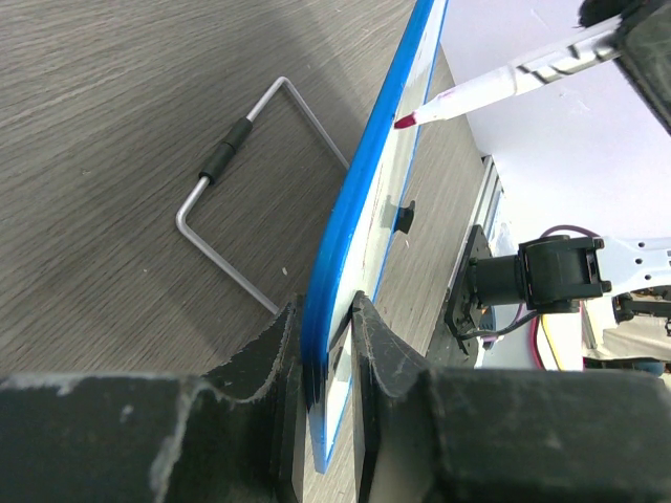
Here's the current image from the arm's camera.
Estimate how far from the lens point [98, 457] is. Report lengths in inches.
approx. 1.2 in
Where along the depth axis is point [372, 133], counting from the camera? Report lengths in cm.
approx. 10.9 cm
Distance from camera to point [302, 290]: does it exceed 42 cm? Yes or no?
no
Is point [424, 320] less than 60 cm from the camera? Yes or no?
yes
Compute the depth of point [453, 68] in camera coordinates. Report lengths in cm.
approx. 66.4 cm
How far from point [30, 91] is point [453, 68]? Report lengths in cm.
approx. 63.3 cm
